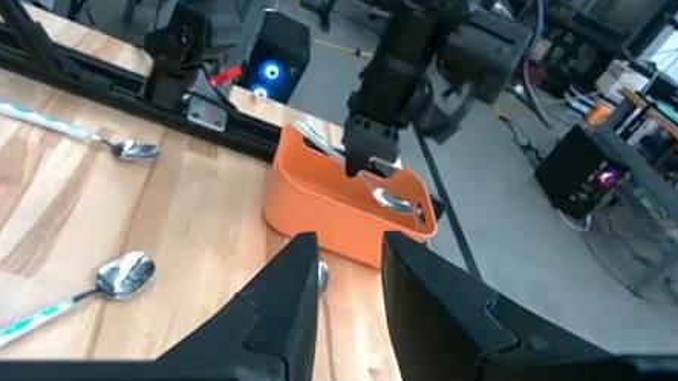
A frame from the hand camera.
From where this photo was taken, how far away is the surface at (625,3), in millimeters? about 5052 mm
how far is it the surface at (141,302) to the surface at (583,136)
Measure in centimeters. about 362.7 cm
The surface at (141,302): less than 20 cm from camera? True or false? false
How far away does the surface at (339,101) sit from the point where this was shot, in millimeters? about 3204 mm
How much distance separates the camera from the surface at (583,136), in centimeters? about 350.2 cm
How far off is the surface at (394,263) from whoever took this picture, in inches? about 3.9 in
